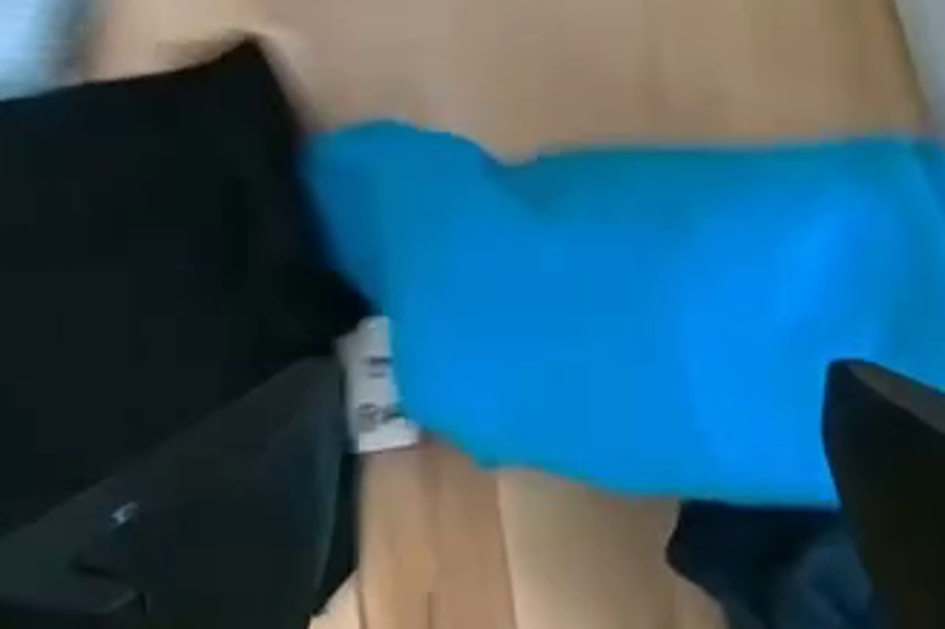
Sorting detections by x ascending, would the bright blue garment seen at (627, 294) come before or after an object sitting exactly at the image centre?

after

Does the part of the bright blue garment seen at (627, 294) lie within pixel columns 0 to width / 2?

no

